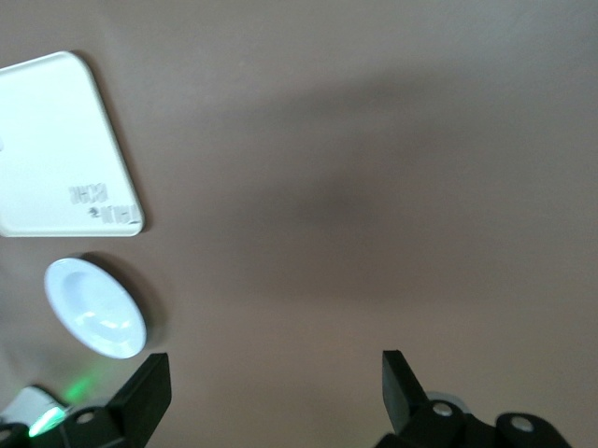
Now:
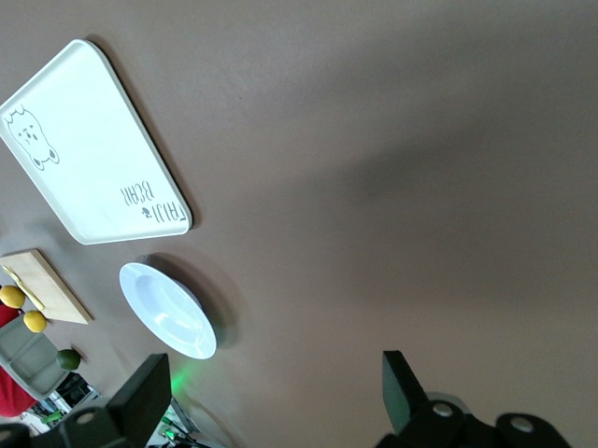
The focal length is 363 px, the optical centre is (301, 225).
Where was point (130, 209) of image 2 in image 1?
[75, 207]
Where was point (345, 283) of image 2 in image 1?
[276, 288]
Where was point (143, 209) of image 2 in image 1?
[91, 209]
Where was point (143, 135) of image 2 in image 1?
[112, 144]
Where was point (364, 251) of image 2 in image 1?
[295, 263]
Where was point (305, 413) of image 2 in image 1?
[219, 411]
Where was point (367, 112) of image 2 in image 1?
[312, 160]
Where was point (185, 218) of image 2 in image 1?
[137, 222]
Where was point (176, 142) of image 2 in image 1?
[143, 154]
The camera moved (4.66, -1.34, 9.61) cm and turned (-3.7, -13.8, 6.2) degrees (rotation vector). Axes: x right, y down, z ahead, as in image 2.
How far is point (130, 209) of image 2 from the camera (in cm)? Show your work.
In image 1: (75, 207)
Lens distortion: small
With the camera's turn undone = (75, 207) rotated by (3.7, 13.8, -6.2) degrees = (180, 204)
Disparity in x = 180 - 130 = 50 px
Pixels from centre = 180 - 301 = -121 px
Depth = (focal length * move right - pixels from centre * move ahead) / disparity = (363 * 4.66 - (-121) * 9.61) / 50 = (1691.58 - (-1162.81)) / 50 = 2854.39 / 50 = 57.1 cm
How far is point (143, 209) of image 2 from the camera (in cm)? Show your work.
In image 1: (91, 209)
Lens distortion: small
With the camera's turn undone = (91, 209) rotated by (3.7, 13.8, -6.2) degrees = (193, 204)
Disparity in x = 193 - 143 = 50 px
Pixels from centre = 193 - 301 = -108 px
Depth = (focal length * move right - pixels from centre * move ahead) / disparity = (363 * 4.66 - (-108) * 9.61) / 50 = (1691.58 - (-1037.88)) / 50 = 2729.46 / 50 = 54.6 cm
